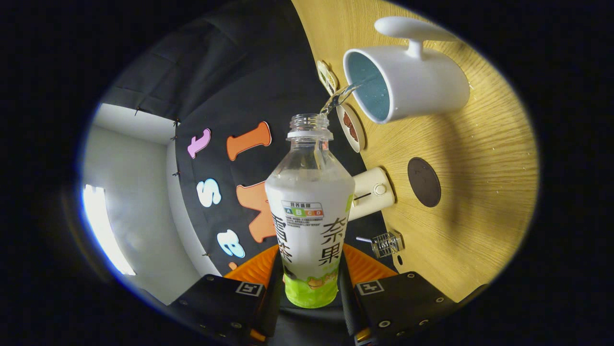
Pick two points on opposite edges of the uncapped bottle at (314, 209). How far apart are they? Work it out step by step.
Real size ≈ 5.0 cm
Edges: (272, 218), (351, 202)
Size in the image = sqrt((351 - 272)^2 + (218 - 202)^2) = 81 px
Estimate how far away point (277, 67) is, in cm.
75.0
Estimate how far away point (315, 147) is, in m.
0.093
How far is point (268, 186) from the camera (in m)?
0.088
